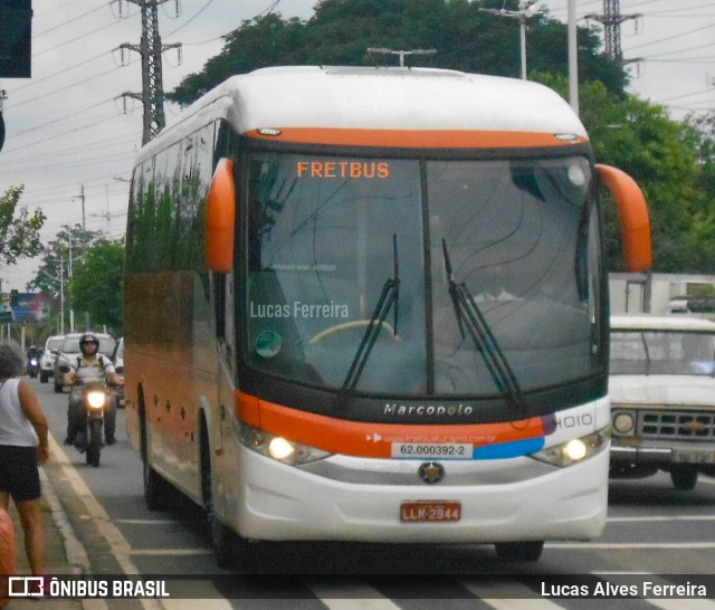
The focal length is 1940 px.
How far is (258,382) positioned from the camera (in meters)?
11.6

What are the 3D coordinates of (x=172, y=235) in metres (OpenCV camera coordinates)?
(-1.50, -0.57, 15.79)

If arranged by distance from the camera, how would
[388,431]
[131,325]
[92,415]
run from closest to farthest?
[388,431], [131,325], [92,415]

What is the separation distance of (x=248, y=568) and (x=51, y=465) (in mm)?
11428

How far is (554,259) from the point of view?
39.2 ft

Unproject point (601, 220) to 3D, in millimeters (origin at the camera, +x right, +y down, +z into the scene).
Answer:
(1545, -534, 12281)

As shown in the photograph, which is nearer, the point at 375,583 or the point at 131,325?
the point at 375,583

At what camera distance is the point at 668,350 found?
18812 millimetres

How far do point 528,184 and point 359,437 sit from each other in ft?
6.51

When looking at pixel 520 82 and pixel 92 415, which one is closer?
pixel 520 82

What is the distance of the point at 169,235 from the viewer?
16.0 m

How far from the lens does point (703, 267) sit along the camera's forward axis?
235 ft

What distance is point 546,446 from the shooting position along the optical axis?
1156 centimetres

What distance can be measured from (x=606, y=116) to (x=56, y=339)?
24754 millimetres

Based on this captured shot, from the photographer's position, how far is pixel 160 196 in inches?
668

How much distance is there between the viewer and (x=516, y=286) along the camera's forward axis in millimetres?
11797

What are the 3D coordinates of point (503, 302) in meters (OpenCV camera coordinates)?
(0.88, -0.02, 11.74)

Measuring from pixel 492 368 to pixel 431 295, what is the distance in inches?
22.3

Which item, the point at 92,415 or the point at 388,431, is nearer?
the point at 388,431

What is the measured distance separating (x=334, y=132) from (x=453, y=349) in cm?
157

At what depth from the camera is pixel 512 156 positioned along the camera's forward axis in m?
12.1

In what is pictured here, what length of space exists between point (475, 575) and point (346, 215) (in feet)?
8.29

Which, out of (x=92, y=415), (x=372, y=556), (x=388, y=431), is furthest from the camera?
(x=92, y=415)
